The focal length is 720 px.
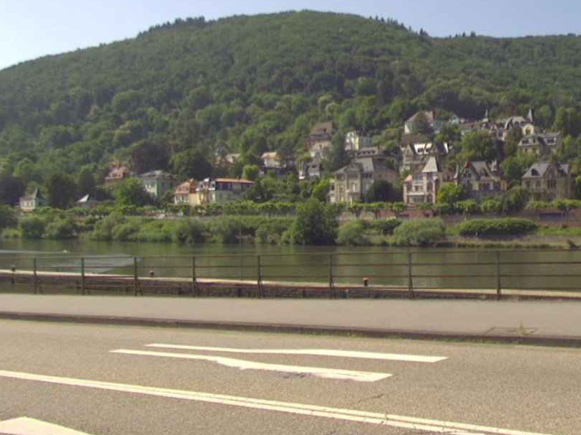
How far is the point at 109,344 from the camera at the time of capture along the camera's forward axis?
12901mm

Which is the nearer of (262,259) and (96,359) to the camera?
(96,359)

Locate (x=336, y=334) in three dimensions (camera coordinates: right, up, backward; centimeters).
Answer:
(83, -197, -1240)

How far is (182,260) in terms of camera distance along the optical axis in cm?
1891

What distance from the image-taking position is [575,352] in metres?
9.86

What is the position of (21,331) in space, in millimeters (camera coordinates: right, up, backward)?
(-5482, -2316, -15861)

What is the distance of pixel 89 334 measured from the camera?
49.2 feet

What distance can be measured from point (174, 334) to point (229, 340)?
2044 millimetres

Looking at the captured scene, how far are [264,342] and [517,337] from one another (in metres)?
4.24

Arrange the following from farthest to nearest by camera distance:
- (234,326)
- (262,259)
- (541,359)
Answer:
(262,259) → (234,326) → (541,359)

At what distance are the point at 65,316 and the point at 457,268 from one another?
8.93m

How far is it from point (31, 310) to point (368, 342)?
405 inches

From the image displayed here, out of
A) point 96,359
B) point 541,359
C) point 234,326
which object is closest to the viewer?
point 541,359

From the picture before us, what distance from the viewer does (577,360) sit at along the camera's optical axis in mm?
9068

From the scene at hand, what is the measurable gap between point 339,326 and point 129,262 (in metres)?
8.78

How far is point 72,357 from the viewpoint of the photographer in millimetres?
11195

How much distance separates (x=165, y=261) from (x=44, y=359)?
8.06 meters

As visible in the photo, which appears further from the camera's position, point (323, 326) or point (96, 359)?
point (323, 326)

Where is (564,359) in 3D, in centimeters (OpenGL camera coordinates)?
(366, -187, -917)

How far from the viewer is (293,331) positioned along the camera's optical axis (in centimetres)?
1294

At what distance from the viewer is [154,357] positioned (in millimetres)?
10988

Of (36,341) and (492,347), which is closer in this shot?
(492,347)

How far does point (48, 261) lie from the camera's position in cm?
2181
